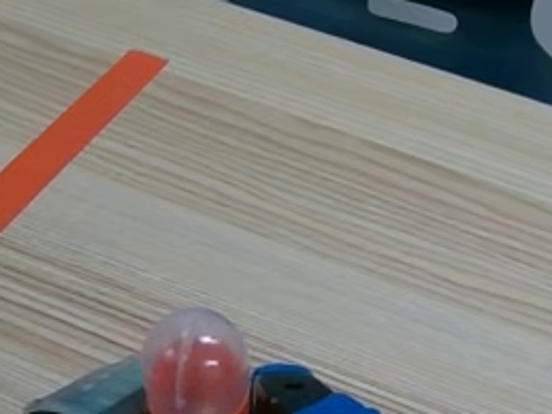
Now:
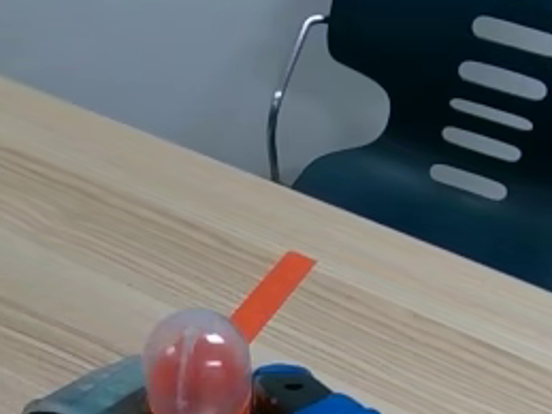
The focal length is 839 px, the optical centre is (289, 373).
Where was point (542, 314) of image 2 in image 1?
[478, 113]
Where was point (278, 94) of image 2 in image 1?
out of view
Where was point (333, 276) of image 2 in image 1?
[192, 78]
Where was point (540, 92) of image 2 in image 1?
out of view
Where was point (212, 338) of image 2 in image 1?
moved
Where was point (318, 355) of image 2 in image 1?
[163, 179]
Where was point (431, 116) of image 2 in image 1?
out of view
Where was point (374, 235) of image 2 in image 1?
[251, 26]
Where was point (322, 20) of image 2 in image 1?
out of view
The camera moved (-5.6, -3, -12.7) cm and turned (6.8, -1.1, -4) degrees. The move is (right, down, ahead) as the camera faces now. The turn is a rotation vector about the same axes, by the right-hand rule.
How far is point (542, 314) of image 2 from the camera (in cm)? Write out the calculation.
Match in image 1: (478, 113)
Lens distortion: small
With the camera's turn undone = (478, 113) rotated by (-6.8, 1.1, 4) degrees = (503, 232)
Parallax in y = 232 - 314 = -82 px
Pixels from centre = 232 - 373 = -141 px
Depth = (focal length * move down - pixels from centre * move ahead) / parallax = (839 * (-3) - (-141) * (-12.7)) / (-82) = (-2517 - 1790.7) / (-82) = -4307.7 / (-82) = 52.5 cm
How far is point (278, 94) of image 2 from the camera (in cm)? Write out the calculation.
Match in image 1: out of view, so can't triangulate
Depth by eye ≈ 100.2 cm
